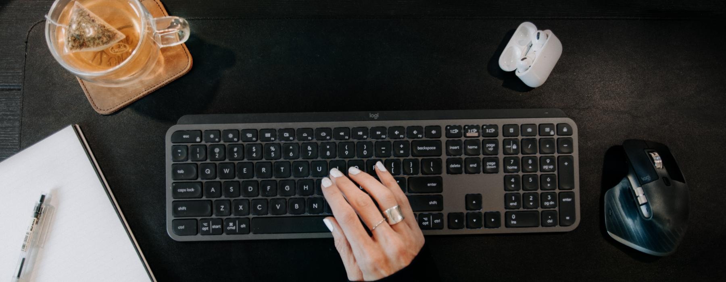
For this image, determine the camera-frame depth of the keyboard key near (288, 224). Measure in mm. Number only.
496
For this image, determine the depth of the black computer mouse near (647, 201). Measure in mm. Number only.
479
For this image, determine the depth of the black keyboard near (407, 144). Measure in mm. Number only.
500
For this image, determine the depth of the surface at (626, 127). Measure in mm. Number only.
526
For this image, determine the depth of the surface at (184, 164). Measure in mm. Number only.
496
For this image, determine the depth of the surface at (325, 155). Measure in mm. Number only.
497
